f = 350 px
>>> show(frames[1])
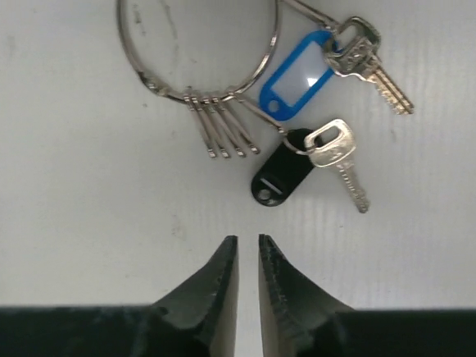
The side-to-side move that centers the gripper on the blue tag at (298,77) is 2.5 cm right.
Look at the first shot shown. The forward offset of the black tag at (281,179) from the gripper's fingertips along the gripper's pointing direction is 4.9 cm.
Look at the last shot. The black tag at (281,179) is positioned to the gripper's right.
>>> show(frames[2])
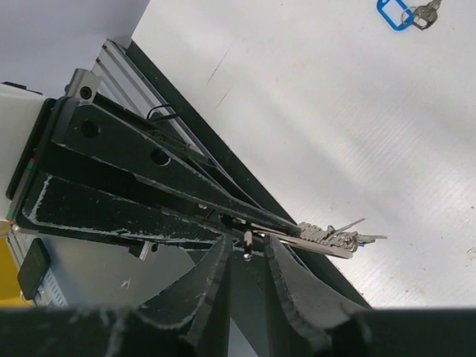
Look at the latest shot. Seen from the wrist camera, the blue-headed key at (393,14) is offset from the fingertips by 15.4 cm right.
